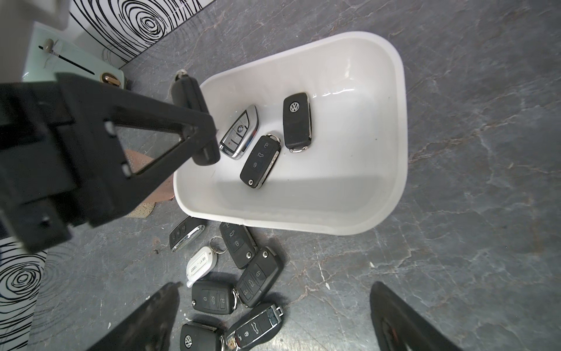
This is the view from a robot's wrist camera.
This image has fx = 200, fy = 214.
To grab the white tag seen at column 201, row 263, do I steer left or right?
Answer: left
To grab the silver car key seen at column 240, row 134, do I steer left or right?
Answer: left
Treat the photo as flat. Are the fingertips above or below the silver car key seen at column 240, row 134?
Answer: below
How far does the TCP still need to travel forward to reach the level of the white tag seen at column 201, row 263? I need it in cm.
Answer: 12.5
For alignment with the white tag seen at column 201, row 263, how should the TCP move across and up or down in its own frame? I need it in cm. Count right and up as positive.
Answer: (-10.1, -13.2)
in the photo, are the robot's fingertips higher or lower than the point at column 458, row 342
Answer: higher
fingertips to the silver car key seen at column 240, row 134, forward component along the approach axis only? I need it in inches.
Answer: 8.2
